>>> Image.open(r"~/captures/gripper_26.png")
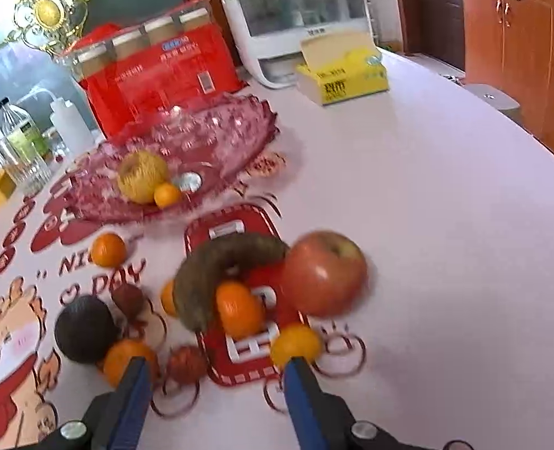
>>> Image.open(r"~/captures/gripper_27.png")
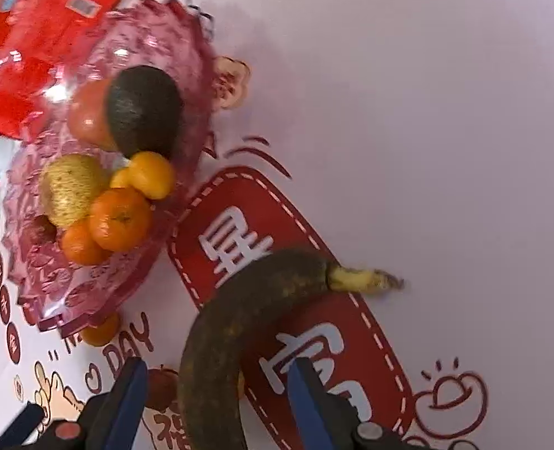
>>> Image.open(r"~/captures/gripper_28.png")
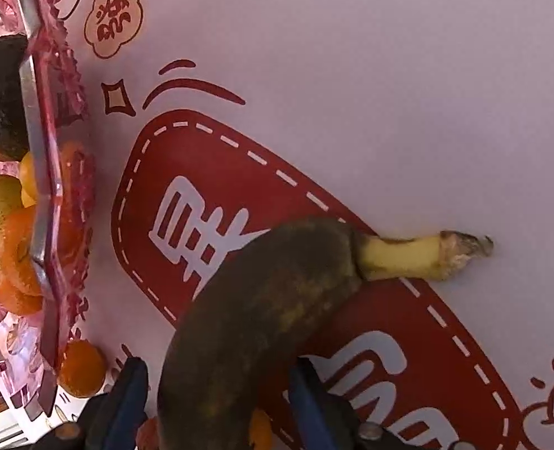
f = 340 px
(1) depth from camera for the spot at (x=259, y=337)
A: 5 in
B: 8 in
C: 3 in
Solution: C
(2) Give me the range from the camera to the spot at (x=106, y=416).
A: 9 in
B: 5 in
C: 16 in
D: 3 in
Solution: D
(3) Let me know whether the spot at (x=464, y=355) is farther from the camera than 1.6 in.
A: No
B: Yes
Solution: B
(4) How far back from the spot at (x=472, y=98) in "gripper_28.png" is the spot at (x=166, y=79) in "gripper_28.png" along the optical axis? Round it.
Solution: 2 in
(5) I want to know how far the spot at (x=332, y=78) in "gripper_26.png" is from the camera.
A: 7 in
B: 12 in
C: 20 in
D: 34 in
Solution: C
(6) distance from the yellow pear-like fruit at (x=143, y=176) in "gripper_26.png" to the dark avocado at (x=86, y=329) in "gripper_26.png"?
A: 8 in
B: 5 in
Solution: A
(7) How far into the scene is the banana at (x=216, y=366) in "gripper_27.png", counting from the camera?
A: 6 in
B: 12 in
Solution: A
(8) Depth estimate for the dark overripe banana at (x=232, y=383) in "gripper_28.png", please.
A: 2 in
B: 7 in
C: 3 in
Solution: C
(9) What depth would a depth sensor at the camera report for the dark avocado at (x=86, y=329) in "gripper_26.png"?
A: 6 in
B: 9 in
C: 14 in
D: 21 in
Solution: B
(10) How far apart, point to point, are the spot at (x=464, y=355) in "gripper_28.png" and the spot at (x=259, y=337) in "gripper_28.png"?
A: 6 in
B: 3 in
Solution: B
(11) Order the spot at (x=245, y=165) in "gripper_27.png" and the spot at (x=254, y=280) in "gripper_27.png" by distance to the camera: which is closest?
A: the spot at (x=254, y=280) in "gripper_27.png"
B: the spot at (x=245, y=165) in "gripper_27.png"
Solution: A
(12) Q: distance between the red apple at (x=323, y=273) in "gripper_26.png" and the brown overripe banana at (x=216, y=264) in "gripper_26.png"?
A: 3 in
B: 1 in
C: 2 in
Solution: A
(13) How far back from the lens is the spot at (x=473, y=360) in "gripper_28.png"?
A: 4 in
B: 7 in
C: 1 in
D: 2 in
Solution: A
